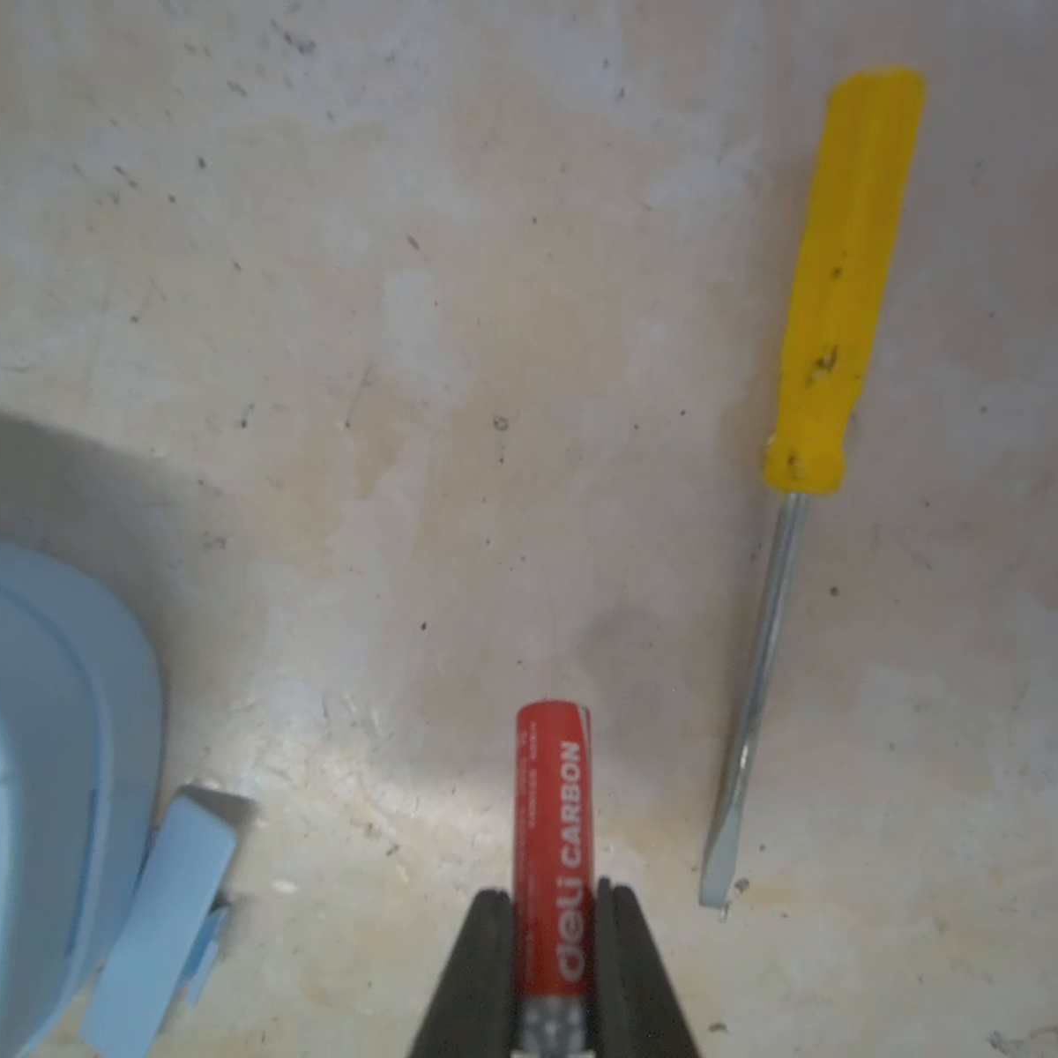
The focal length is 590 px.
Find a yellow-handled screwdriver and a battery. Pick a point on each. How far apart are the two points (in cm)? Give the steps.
Yellow-handled screwdriver: pixel (874, 115), depth ≈ 9.7 cm
Battery: pixel (556, 806), depth ≈ 9.5 cm
Difference in the image plane ≈ 11.7 cm
Depth difference = 9.7 - 9.5 = 0.2 cm
Straight-line distance = sqrt(difference in the image plane^2 + depth difference^2) = sqrt(11.7^2 + 0.2^2) = 11.7 cm
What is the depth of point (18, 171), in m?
0.104
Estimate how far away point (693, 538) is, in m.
0.126
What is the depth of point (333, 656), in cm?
12.3
